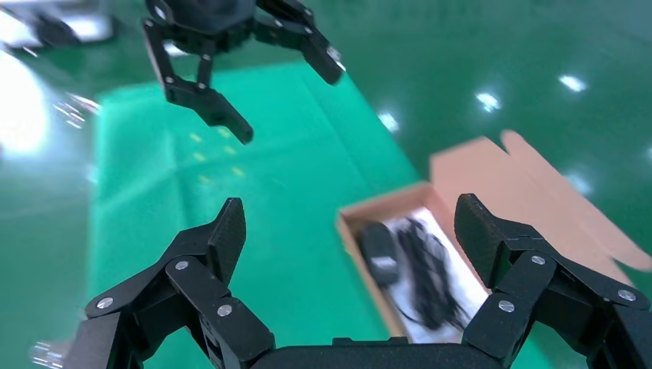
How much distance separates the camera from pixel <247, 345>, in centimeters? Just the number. 7.1
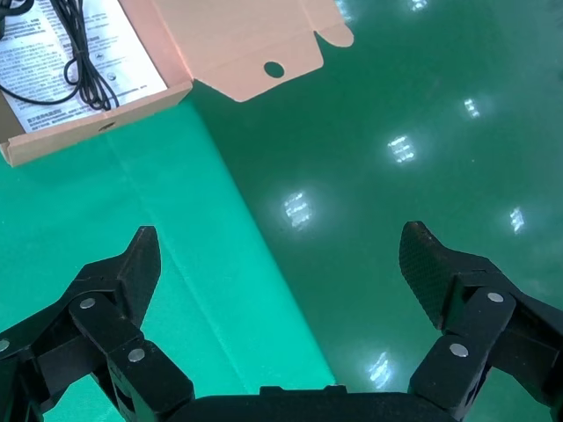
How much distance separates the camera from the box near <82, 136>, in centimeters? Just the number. 34.9
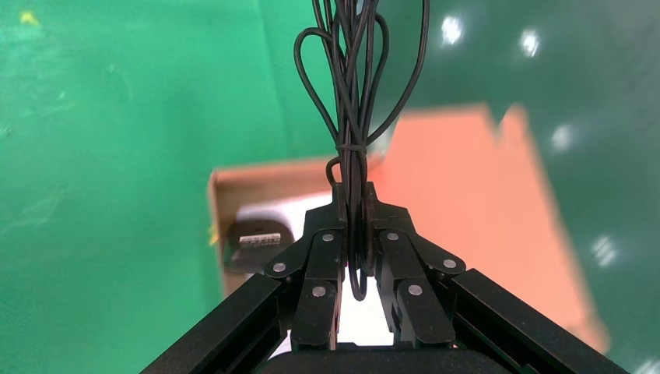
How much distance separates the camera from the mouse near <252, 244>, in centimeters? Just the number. 29.8
